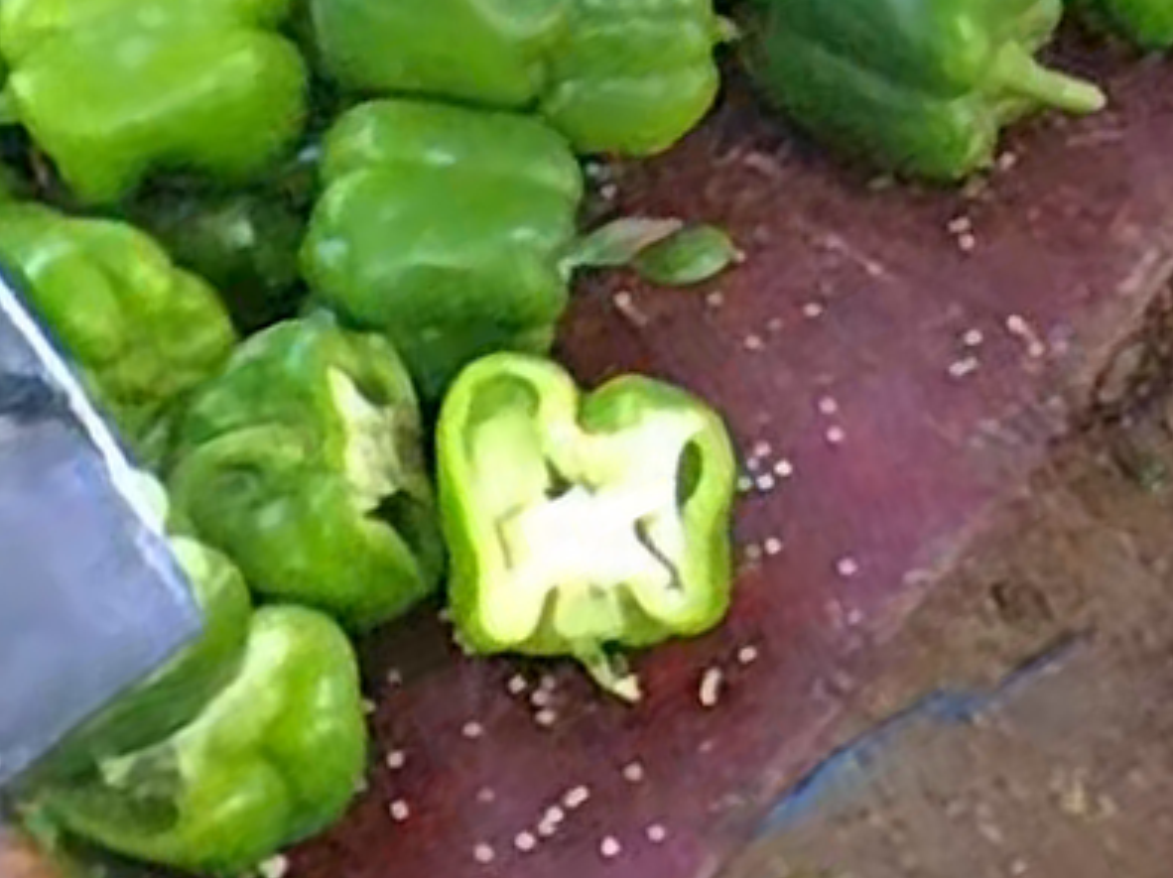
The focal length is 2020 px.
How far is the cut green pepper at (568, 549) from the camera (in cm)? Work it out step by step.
Opposite edges: (630, 374), (630, 703)
Real span ≈ 9.9 cm
Apparent span = 703 - 374 = 329 px
Depth = focal length · real span / apparent span = 2020 · 9.9 / 329 = 60.8 cm
